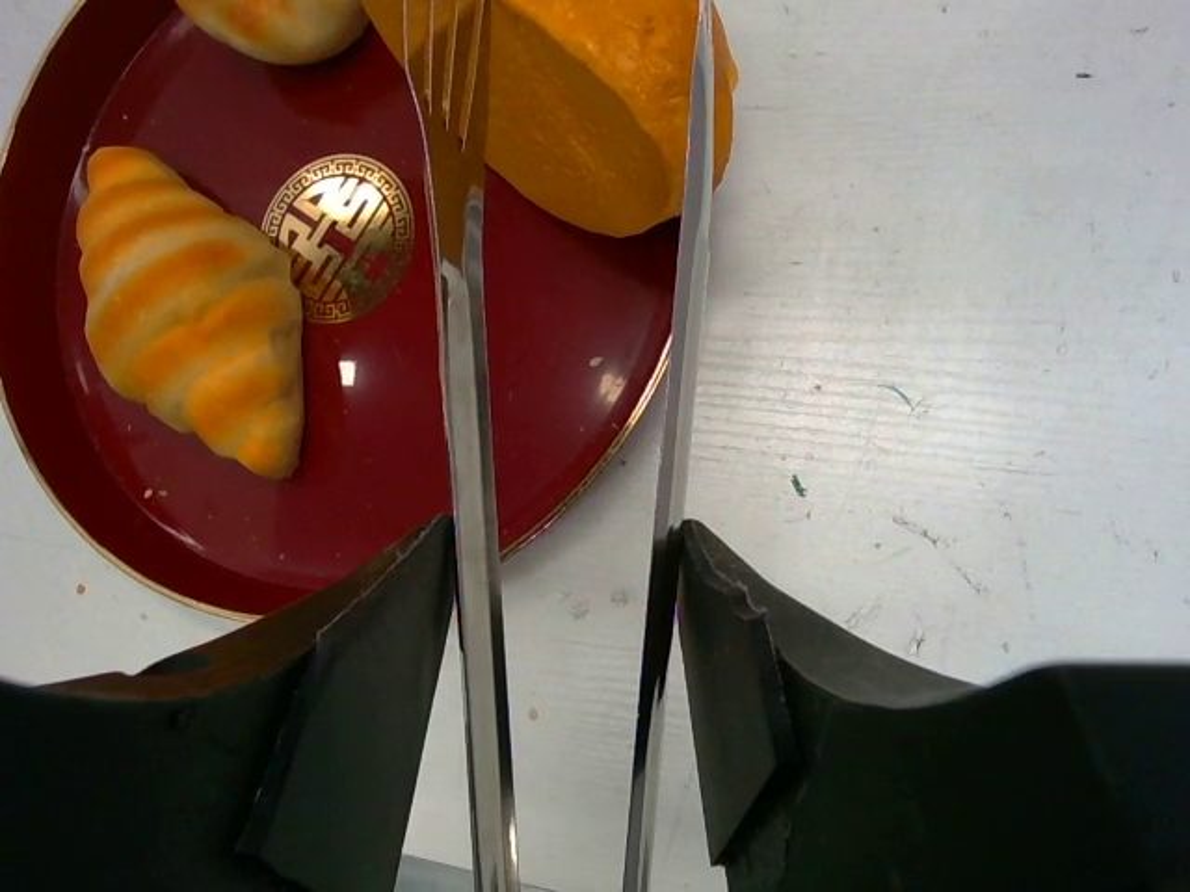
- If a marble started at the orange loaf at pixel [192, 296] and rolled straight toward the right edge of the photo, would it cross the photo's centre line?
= yes
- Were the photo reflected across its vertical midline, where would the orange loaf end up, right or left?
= right
